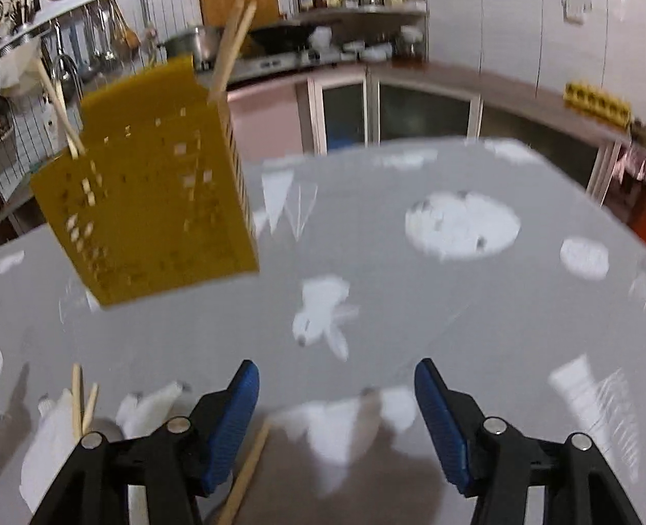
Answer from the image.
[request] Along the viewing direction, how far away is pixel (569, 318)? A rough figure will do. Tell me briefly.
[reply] Roughly 176 millimeters from the viewpoint.
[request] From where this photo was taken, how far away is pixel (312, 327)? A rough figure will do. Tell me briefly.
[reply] Roughly 197 millimeters.
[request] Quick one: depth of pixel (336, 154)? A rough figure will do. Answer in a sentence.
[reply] Pixel (336, 154) sits about 384 millimeters away.
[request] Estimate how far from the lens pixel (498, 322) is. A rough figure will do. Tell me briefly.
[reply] Close to 184 millimeters.
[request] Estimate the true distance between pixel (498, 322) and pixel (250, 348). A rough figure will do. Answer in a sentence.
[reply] The distance is about 163 millimeters.
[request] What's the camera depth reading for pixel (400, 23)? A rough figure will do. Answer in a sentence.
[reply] It's 1434 millimeters away.
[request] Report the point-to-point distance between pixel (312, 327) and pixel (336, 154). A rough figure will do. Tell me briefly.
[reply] roughly 259 millimeters
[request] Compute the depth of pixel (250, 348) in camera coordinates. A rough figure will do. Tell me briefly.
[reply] Roughly 189 millimeters.
